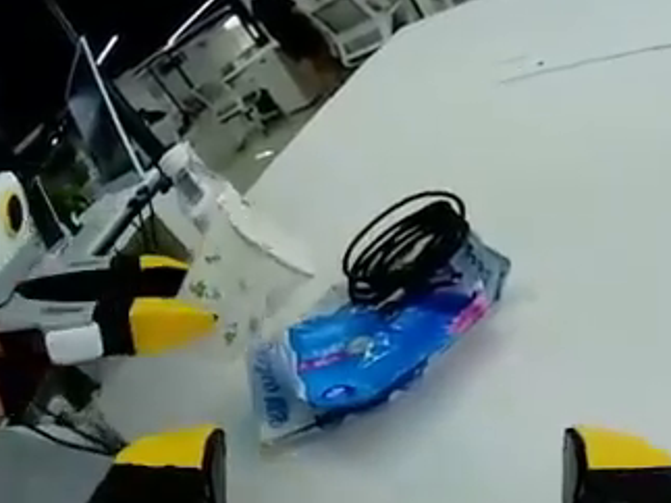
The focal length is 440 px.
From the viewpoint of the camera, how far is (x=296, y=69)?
3.90 metres

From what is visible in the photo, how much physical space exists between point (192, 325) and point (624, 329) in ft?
0.77

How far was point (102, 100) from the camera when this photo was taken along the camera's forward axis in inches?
22.18

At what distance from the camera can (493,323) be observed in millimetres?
264

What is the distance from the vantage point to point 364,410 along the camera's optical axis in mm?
270

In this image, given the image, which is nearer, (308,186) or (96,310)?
(96,310)

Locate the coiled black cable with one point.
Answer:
[404,240]

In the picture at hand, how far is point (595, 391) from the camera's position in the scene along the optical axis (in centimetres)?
18.8

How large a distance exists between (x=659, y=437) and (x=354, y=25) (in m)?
3.15

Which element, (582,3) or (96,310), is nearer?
(96,310)

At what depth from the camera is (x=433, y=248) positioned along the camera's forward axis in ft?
0.93

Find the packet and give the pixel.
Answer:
(372, 343)

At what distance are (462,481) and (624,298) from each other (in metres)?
0.14

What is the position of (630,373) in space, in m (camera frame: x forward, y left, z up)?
(0.182, -0.149, -0.064)

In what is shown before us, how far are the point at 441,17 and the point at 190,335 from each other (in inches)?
42.39

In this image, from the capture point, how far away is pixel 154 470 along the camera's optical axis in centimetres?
8.5

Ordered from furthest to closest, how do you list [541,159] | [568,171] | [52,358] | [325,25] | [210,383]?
[325,25] > [210,383] > [541,159] > [568,171] > [52,358]

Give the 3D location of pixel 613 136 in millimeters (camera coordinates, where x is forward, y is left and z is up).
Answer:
(312, -236, 99)

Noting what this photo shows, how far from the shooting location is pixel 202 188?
0.42 meters
